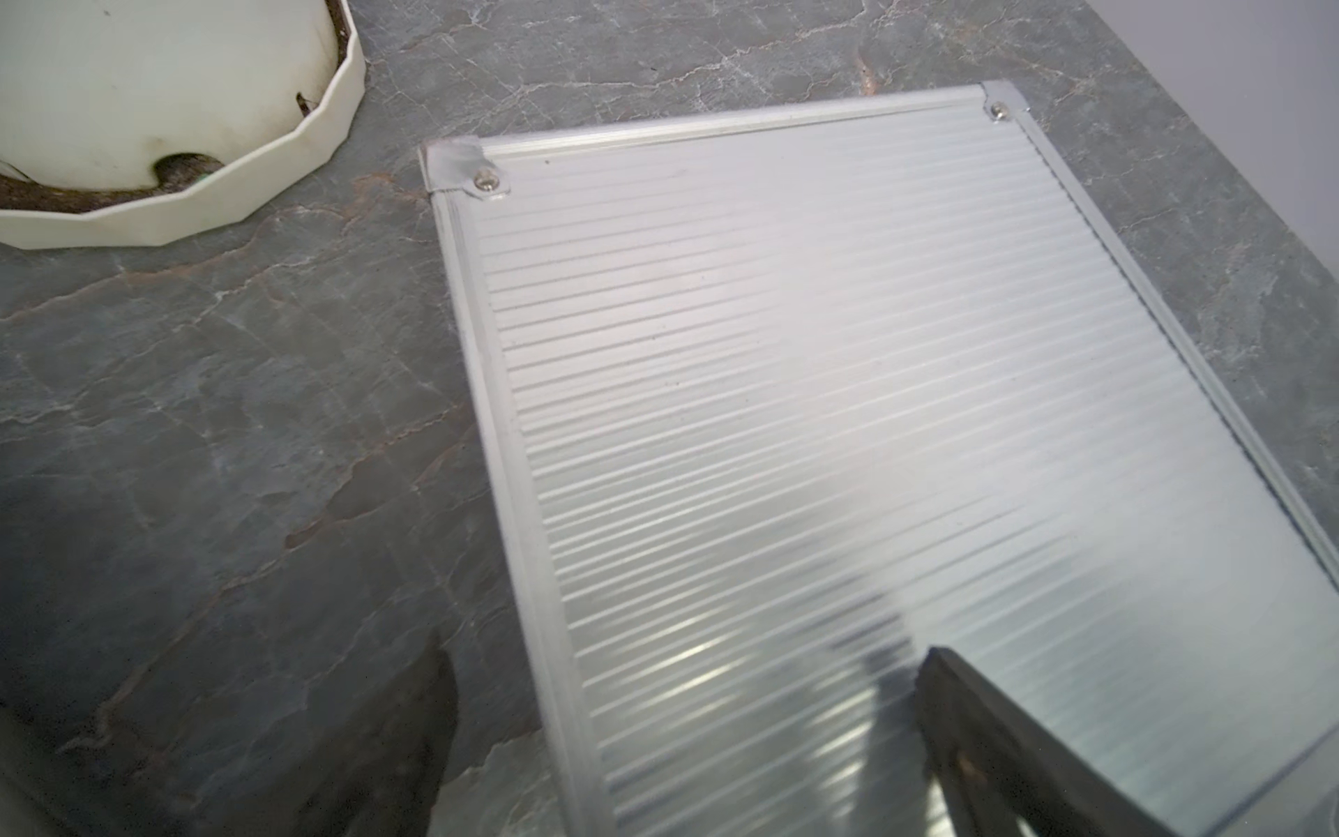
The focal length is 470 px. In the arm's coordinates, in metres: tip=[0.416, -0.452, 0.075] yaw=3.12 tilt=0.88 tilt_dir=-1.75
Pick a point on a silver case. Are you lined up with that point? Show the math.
Silver case: at (834, 434)
Where the gripper would land if it went straight down: (672, 678)
Error right in the image ≈ 0.036 m
Error up in the image ≈ 0.047 m
Image right, in the arm's axes = (cos(yaw), sin(yaw)) = (cos(3.12), sin(3.12)) = (-1.000, 0.022)
Image up, in the arm's axes = (-sin(yaw), cos(yaw)) = (-0.022, -1.000)
Move = error right × image right + error up × image up = 0.036 × (-1.000, 0.022) + 0.047 × (-0.022, -1.000) = (-0.037, -0.046) m
Target = tip + move = (0.416, -0.452) + (-0.037, -0.046) = (0.379, -0.498) m
Distance to move = √((-0.037)² + (-0.046)²) = 0.059 m
Lined up (within 0.02 m)? 0.059 ≥ 0.02, so no
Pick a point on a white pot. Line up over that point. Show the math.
White pot: at (145, 109)
Where the gripper would land if it went straight down: (672, 678)
Error right in the image ≈ -0.162 m
Error up in the image ≈ 0.148 m
Image right, in the arm's axes = (cos(yaw), sin(yaw)) = (cos(3.12), sin(3.12)) = (-1.000, 0.022)
Image up, in the arm's axes = (-sin(yaw), cos(yaw)) = (-0.022, -1.000)
Move = error right × image right + error up × image up = -0.162 × (-1.000, 0.022) + 0.148 × (-0.022, -1.000) = (0.159, -0.152) m
Target = tip + move = (0.416, -0.452) + (0.159, -0.152) = (0.575, -0.604) m
Distance to move = √(0.159² + (-0.152)²) = 0.220 m
Lined up already (within 0.02 m)? 0.220 ≥ 0.02, so no
